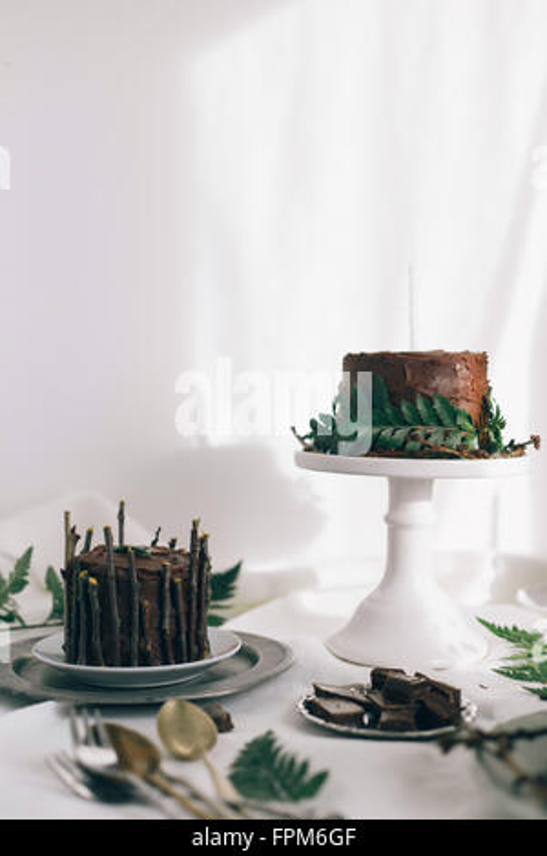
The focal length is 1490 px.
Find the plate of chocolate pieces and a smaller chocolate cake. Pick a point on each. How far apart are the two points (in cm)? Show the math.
Plate of chocolate pieces: at (389, 707), depth ≈ 131.4 cm
Smaller chocolate cake: at (135, 600), depth ≈ 139.5 cm
Offset across the image ≈ 24.6 cm
Depth offset = 139.5 − 131.4 = 8.1 cm
Straight-line distance = √(offset across the image² + depth offset²) = √(24.6² + 8.1²) = 25.9 cm
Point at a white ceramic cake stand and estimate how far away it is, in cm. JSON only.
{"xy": [411, 567], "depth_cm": 167.6}
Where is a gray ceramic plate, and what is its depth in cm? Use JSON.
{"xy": [137, 672], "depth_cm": 136.7}
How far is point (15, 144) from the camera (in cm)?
214.9
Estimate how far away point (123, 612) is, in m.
1.40
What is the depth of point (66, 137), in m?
2.18
